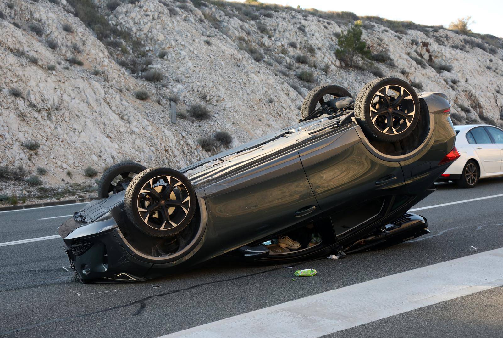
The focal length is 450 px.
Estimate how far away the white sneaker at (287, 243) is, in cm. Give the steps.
Opposite edges: (277, 240), (301, 246)
Real span parallel to the image plane ≈ 27.9 cm
Span in the image = √((301 - 277)² + (246 - 240)²) = 25 px
Depth = focal length × real span / span in the image = 450 × 27.9 / 25 = 502.2 cm
